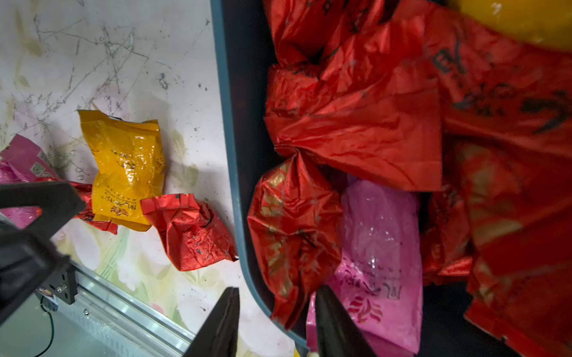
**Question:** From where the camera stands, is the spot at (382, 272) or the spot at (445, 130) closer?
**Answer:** The spot at (445, 130)

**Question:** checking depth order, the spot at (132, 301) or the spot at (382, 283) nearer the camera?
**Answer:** The spot at (382, 283)

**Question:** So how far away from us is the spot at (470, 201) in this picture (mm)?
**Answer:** 93mm

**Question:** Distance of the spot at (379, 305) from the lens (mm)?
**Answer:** 106mm

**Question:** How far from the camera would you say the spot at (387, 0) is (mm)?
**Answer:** 94mm

